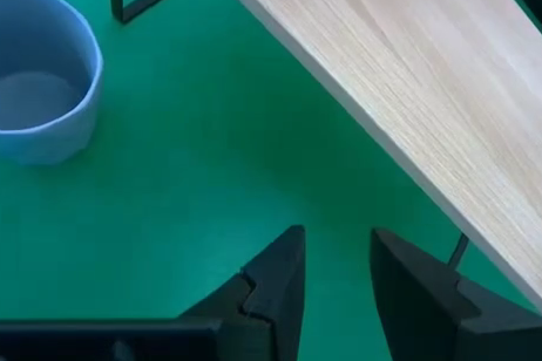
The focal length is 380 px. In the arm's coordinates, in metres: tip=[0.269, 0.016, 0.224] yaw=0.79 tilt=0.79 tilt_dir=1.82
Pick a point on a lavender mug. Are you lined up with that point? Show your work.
Lavender mug: pixel (12, 73)
Going straight down, the gripper lands at: (187, 275)
Gap right in the image ≈ -0.137 m
Gap up in the image ≈ 0.134 m
Image right, in the arm's axes = (cos(yaw), sin(yaw)) = (cos(0.79), sin(0.79)) = (0.704, 0.710)
Image up, in the arm's axes = (-sin(yaw), cos(yaw)) = (-0.710, 0.704)
Move = gap right * image right + gap up * image up = -0.137 * (0.704, 0.710) + 0.134 * (-0.710, 0.704) = (-0.192, -0.003) m
Target = tip + move = (0.269, 0.016) + (-0.192, -0.003) = (0.077, 0.013) m
Length of the move = sqrt((-0.192)^2 + (-0.003)^2) = 0.192 m
Lined up (within 0.02 m)? 0.192 >= 0.02, so no
